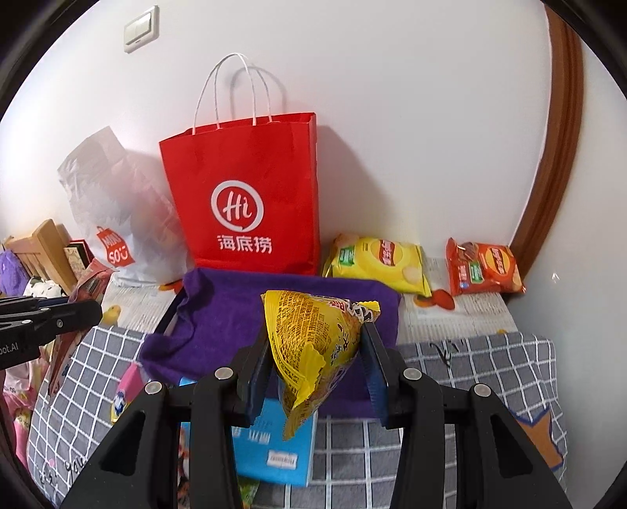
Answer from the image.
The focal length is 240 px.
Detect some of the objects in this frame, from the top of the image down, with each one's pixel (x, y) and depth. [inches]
1. red paper bag: [244, 192]; 12.2 in
2. red chip bag: [473, 268]; 15.5 in
3. purple cloth: [221, 313]; 14.4 in
4. yellow chip bag: [314, 340]; 3.3 in
5. blue box: [261, 453]; 6.5 in

